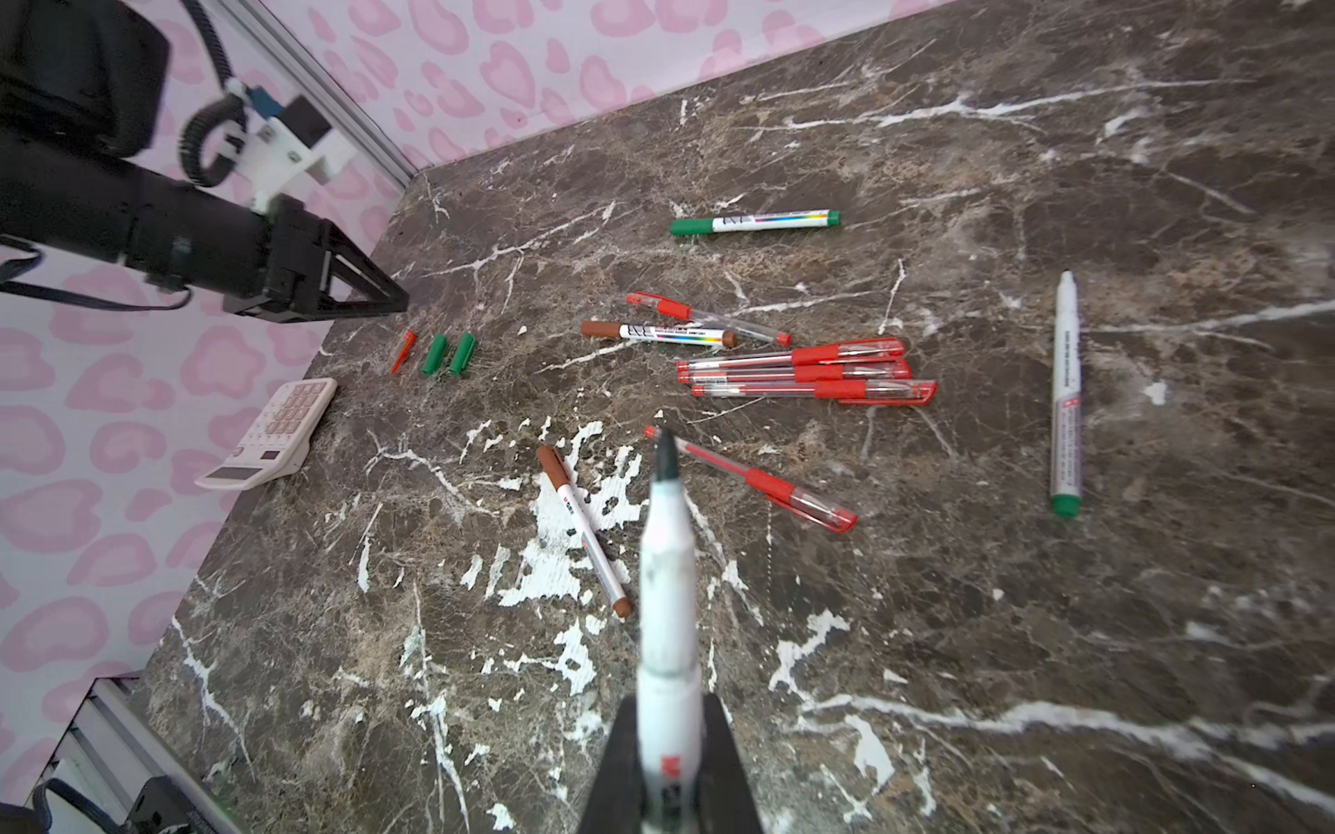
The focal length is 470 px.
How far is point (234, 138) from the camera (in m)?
0.317
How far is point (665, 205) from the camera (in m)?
0.439
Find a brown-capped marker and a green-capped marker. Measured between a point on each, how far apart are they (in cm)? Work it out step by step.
Brown-capped marker: pixel (658, 333), depth ≈ 36.3 cm
Green-capped marker: pixel (754, 222), depth ≈ 36.8 cm
Difference in the image plane ≈ 11.1 cm
Depth difference = 36.8 − 36.3 = 0.5 cm
Straight-line distance = √(difference in the image plane² + depth difference²) = √(11.1² + 0.5²) = 11.1 cm
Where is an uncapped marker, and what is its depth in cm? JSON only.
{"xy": [668, 577], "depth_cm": 6.7}
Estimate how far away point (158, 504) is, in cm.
56.1
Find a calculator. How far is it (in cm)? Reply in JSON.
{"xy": [270, 429], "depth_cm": 54.3}
